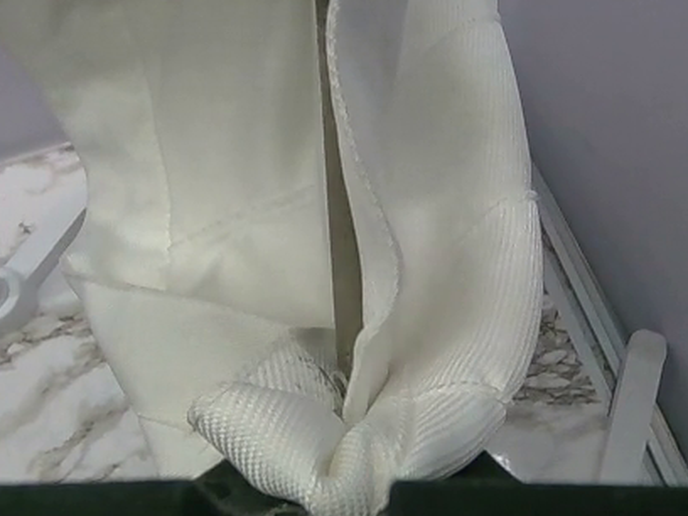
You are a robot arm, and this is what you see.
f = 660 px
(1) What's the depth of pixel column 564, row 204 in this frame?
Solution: 64.2 cm
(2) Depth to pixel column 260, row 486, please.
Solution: 7.6 cm
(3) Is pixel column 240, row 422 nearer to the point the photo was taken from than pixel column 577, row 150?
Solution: Yes
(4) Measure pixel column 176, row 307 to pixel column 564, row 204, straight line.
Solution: 54.0 cm
